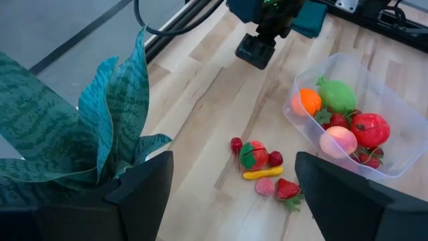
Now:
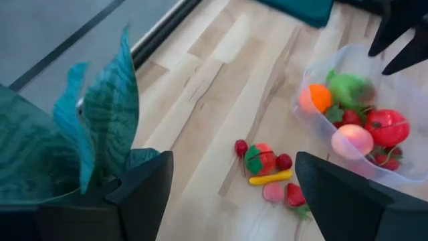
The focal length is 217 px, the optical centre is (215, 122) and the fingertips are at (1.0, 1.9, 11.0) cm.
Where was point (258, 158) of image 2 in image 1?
[251, 154]
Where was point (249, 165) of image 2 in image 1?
[243, 160]
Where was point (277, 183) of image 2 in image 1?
[269, 178]
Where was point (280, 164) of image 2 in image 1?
[272, 160]
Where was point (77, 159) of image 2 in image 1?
[92, 143]
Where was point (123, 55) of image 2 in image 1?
[137, 54]
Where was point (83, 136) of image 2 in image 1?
[105, 121]
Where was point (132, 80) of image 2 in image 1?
[145, 76]
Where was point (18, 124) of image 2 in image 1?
[46, 110]
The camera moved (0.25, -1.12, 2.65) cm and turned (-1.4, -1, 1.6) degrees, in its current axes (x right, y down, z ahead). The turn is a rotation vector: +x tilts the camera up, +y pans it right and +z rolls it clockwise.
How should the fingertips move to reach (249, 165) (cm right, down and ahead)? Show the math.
Match in image 1: (243, 160)
Lens distortion: small
With the camera's turn undone = (243, 160) rotated by (1.4, 1, -1.6) degrees = (248, 154)
Parallax in y = 154 − 165 = -11 px
Pixels from centre = 154 − 122 = 32 px
Depth = (focal length × move down − pixels from centre × move ahead) / parallax = (217 × (-1.12) − 32 × 2.65) / (-11) = (-243.04 − 84.8) / (-11) = -327.84 / (-11) = 29.8 cm
Right of the camera = (x − centre x) × depth / focal length = (249 − 215) × 29.8 / 217 = 4.7 cm
Down from the camera = (y − centre y) × depth / focal length = (165 − 122) × 29.8 / 217 = 5.9 cm
From the fingertips = (right, down, depth) − fingertips = (4.7, 5.9, 29.8) − (1.0, 1.9, 11.0) = (3.7, 4.0, 18.8) cm
Between the fingers? no
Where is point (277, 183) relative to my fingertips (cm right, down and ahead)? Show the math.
Match in image 1: (269, 178)
Lens distortion: small
With the camera's turn undone = (269, 178) rotated by (1.4, 1, -1.6) degrees = (274, 171)
Parallax in y = 171 − 183 = -12 px
Pixels from centre = 171 − 122 = 49 px
Depth = (focal length × move down − pixels from centre × move ahead) / parallax = (217 × (-1.12) − 49 × 2.65) / (-12) = (-243.04 − 129.85) / (-12) = -372.89 / (-12) = 31.1 cm
Right of the camera = (x − centre x) × depth / focal length = (277 − 215) × 31.1 / 217 = 8.9 cm
Down from the camera = (y − centre y) × depth / focal length = (183 − 122) × 31.1 / 217 = 8.7 cm
From the fingertips = (right, down, depth) − fingertips = (8.9, 8.7, 31.1) − (1.0, 1.9, 11.0) = (7.9, 6.8, 20.1) cm
Between the fingers? no
